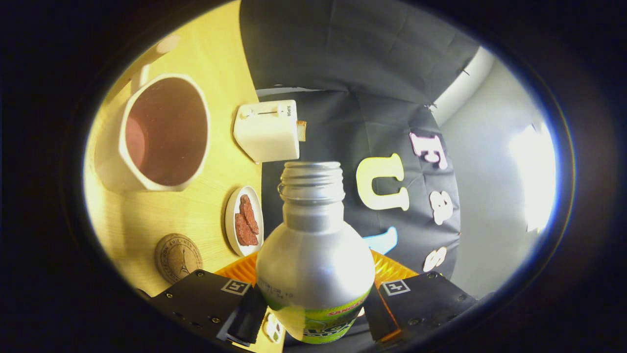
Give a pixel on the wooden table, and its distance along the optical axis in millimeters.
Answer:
(196, 211), 206 millimeters

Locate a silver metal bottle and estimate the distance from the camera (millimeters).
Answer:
[314, 255], 67 millimeters

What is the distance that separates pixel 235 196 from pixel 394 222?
0.71m

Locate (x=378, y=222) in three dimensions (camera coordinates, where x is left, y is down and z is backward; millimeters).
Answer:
(-291, 214, -703)

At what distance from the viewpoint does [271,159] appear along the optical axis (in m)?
0.53

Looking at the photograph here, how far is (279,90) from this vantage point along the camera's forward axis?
2.754ft

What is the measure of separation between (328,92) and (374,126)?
39.7cm

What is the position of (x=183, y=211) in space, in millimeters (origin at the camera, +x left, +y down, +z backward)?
(200, 49, -175)

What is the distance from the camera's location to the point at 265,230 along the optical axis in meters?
0.62

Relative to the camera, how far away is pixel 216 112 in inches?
11.29

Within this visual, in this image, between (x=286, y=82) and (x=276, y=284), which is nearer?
(x=276, y=284)

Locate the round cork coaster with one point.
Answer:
(179, 257)

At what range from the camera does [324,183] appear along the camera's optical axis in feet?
0.25

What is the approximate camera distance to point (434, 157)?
2.983ft

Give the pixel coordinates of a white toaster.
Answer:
[267, 130]

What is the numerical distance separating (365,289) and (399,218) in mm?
783

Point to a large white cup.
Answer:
[164, 133]

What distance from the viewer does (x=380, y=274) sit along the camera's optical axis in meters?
0.08

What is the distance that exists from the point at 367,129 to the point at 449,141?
97.98 inches

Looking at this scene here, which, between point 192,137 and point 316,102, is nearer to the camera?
point 192,137

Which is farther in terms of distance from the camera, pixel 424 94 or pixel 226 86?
pixel 424 94

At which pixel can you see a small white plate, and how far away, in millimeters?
(233, 231), 267 millimeters

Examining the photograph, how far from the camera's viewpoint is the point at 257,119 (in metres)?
0.39
